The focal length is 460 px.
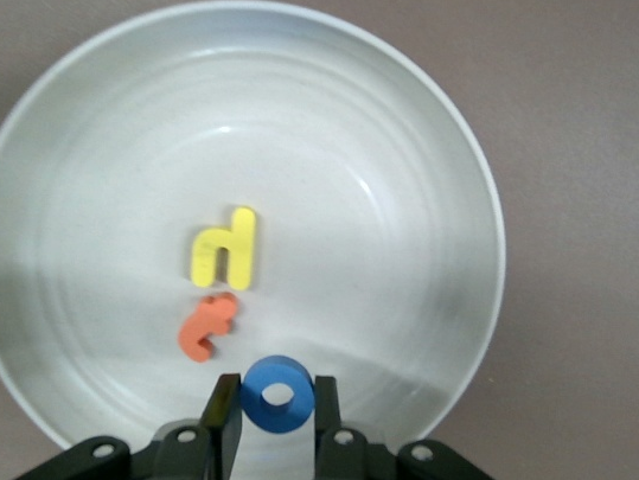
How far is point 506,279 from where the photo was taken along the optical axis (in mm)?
212

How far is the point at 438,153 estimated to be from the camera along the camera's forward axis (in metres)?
0.176

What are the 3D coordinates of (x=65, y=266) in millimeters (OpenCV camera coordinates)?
(-102, 10, 181)

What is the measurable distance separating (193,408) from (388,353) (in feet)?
0.297

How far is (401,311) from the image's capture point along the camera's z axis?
7.97 inches

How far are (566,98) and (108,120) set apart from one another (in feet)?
0.610

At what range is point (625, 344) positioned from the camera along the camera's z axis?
22.7cm

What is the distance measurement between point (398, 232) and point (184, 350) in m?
0.103

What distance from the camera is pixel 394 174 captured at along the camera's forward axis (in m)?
0.187

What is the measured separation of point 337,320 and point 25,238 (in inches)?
5.08

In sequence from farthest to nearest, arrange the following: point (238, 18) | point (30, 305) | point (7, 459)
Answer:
point (7, 459)
point (30, 305)
point (238, 18)

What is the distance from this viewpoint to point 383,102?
17.3cm

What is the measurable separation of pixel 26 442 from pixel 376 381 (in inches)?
6.36

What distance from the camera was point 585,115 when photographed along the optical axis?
19.8 centimetres

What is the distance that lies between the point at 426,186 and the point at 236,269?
3.28 inches

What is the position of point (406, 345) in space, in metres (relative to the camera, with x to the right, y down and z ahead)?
(0.038, 0.047, 0.203)

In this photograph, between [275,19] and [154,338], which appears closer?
[275,19]

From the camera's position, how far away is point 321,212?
0.190 metres

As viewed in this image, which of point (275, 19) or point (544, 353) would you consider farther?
point (544, 353)

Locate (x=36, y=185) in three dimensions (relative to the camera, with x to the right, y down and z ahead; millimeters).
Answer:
(-105, -20, 167)

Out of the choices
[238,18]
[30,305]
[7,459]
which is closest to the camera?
[238,18]

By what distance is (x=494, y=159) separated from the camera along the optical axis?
0.650ft
